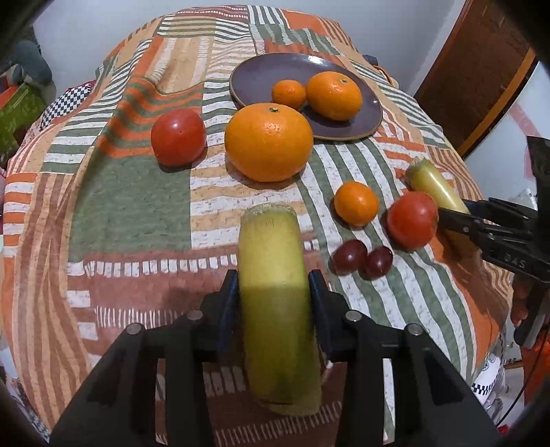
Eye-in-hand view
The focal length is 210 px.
Question: Which is nearer in depth, the medium orange at column 334, row 95 or the yellow-green cylindrical fruit at column 275, row 275?
Answer: The yellow-green cylindrical fruit

Question: Is pixel column 258, row 131 at less than 300 mm from the camera? Reply YES or NO.
Answer: YES

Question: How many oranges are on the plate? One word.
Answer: Two

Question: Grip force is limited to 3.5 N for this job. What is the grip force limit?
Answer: 3.5 N

Question: How far does the purple plate at column 265, row 74 lie from the point of view of this shot? A rough figure will do.
Answer: About 231 mm

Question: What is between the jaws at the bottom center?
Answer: It is a long yellow-green cylindrical item that looks like a cucumber or squash.

Question: what depth is the tomato at column 178, row 137 at
A rough figure will do.
Answer: About 139 mm

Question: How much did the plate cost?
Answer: Can't tell from the photo.

